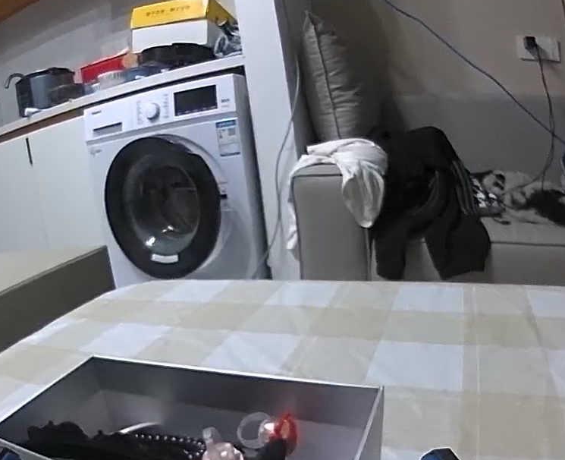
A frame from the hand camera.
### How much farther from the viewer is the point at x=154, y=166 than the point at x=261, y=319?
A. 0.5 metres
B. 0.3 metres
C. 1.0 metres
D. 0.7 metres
C

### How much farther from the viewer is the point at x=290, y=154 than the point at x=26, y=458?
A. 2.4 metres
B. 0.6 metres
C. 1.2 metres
C

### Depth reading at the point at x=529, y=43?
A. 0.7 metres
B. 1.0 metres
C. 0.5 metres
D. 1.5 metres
D

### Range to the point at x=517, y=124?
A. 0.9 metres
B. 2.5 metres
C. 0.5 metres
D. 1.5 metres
D

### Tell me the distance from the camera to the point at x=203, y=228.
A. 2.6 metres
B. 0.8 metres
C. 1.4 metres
C

